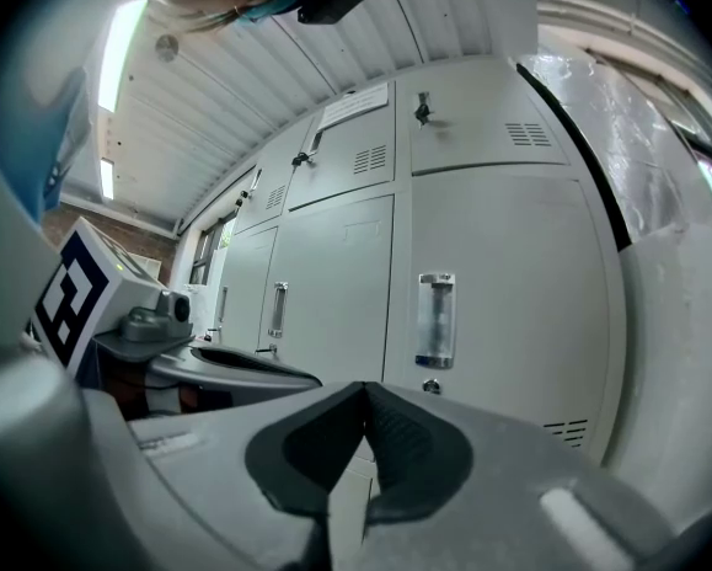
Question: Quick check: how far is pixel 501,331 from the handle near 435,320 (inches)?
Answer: 3.1

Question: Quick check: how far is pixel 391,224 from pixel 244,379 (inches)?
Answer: 10.4

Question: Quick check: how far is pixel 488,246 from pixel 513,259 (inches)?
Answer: 1.3

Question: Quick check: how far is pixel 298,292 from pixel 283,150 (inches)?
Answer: 21.2

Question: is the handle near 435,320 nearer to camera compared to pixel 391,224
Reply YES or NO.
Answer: YES

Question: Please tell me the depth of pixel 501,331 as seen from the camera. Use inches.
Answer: 6.9

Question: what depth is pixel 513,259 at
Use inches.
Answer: 7.2

